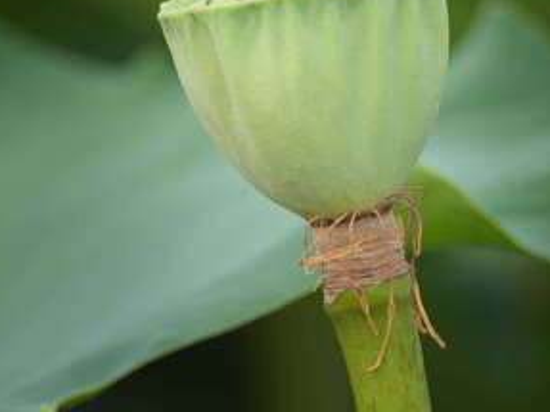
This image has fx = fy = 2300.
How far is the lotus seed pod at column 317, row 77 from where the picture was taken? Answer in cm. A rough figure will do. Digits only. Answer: 67
